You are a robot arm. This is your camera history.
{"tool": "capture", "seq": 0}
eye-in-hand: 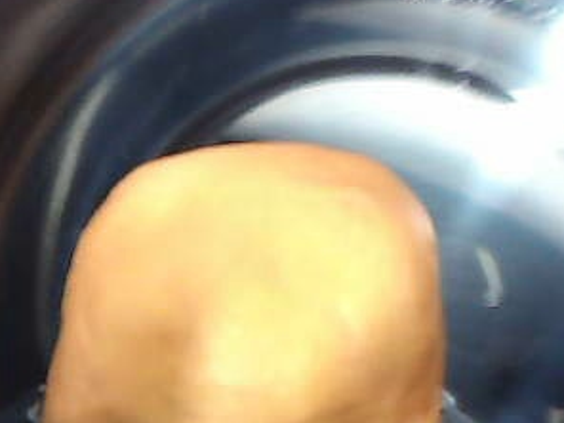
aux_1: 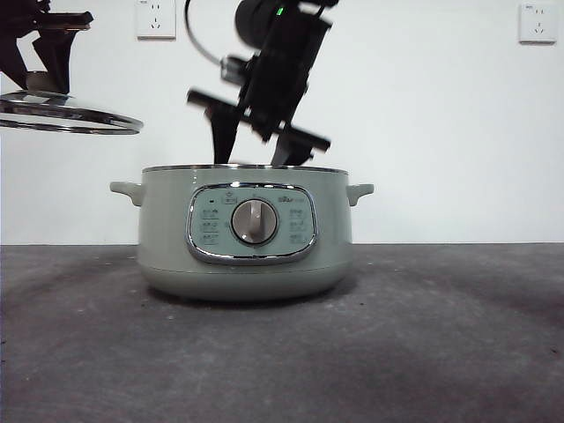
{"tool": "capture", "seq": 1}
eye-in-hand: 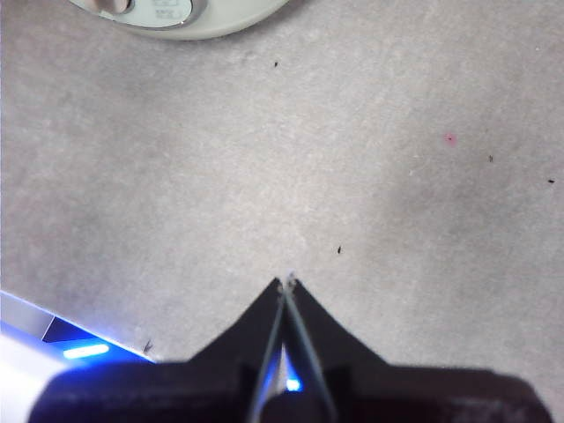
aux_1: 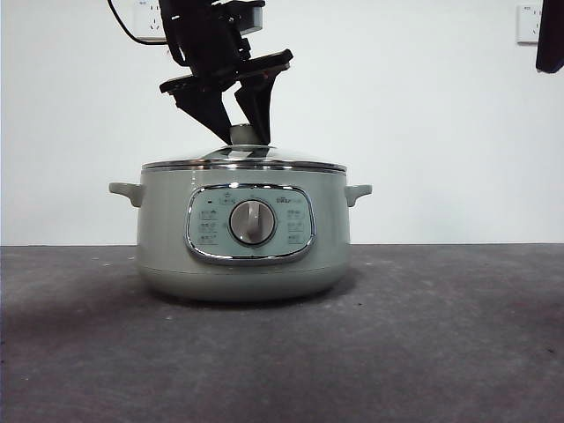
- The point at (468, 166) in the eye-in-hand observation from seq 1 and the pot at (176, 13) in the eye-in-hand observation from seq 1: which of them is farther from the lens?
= point at (468, 166) in the eye-in-hand observation from seq 1
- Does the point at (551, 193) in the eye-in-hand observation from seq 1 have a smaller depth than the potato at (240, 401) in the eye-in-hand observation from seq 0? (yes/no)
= no
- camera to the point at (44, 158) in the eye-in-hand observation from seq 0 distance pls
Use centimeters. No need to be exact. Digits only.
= 19
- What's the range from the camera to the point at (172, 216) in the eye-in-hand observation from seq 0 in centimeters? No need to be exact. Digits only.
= 10
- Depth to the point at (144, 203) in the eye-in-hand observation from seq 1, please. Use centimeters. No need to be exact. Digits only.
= 32
